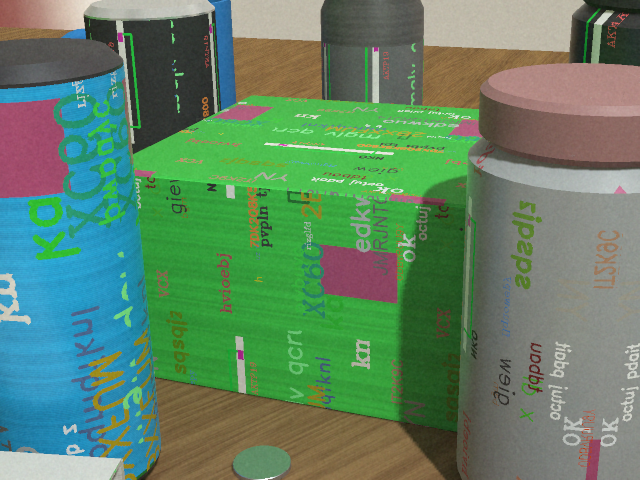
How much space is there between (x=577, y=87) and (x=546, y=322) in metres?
0.060

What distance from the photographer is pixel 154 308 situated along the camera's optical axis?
0.339 m

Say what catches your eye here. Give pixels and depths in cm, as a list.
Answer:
- coin (262, 463): 29.5 cm

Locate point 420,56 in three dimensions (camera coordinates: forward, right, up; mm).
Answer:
(489, 53, 98)

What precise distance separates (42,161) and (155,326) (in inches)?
4.66

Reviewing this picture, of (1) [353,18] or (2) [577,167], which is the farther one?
(1) [353,18]

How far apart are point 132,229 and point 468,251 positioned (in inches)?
3.76

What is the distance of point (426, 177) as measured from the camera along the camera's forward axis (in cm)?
31.0

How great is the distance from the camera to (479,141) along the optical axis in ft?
0.831

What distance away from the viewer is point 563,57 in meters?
4.419

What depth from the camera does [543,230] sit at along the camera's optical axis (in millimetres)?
227

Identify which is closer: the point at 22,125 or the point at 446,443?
the point at 22,125

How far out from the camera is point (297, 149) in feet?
1.136

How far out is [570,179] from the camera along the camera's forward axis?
221 mm

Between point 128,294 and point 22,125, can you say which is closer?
point 22,125

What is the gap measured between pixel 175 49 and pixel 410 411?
22.5 cm

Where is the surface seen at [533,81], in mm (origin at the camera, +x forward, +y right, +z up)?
(243, 56, 42)

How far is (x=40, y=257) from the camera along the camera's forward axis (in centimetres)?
24.5
